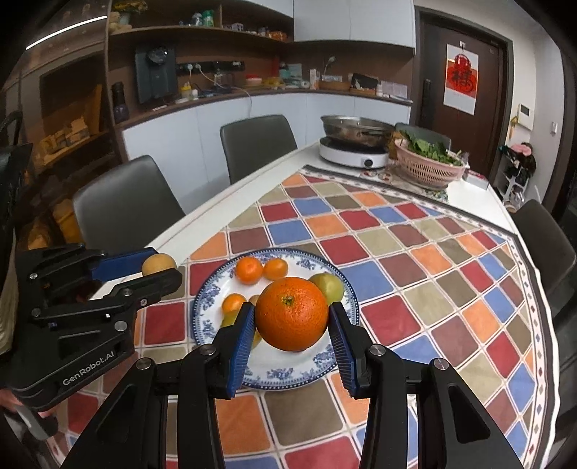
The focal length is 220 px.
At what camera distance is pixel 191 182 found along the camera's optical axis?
3.221 ft

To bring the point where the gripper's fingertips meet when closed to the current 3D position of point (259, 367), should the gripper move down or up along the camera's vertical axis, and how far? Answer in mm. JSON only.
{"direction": "down", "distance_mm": 94}

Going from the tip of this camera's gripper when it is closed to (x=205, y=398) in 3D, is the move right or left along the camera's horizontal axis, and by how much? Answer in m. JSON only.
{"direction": "left", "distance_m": 0.028}

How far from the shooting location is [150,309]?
278mm

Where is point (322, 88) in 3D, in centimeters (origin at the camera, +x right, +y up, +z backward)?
(26.5, 140.8, -157.3)

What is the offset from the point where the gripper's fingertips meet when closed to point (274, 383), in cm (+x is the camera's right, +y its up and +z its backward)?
(-1.9, -10.4, -7.1)

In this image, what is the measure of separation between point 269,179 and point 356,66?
1758 millimetres

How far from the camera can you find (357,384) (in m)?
0.064

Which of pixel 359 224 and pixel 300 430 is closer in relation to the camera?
pixel 300 430

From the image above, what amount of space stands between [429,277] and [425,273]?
0.035ft

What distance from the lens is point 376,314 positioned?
0.275 meters

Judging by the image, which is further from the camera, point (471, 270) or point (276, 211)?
point (276, 211)

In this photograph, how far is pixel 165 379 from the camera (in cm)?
6.1

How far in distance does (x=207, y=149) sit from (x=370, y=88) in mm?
1469

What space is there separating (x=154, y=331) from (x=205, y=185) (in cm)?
96.4

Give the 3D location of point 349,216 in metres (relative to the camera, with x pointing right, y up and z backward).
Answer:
(0.119, 0.067, -0.451)

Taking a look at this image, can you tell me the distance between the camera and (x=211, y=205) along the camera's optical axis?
501 mm

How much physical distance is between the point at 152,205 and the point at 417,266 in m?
0.809

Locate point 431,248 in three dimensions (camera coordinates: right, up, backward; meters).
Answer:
(0.272, 0.000, -0.372)

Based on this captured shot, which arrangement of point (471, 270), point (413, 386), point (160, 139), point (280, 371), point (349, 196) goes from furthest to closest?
point (160, 139), point (349, 196), point (471, 270), point (280, 371), point (413, 386)

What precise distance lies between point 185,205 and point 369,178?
0.854m

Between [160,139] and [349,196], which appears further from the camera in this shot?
[160,139]

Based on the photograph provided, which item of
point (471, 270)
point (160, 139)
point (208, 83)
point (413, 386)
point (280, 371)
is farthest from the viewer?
point (208, 83)

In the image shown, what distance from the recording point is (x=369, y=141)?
589 mm

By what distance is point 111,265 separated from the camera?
0.120m

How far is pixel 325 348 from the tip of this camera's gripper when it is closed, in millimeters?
135

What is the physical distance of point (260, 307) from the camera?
10.9 cm
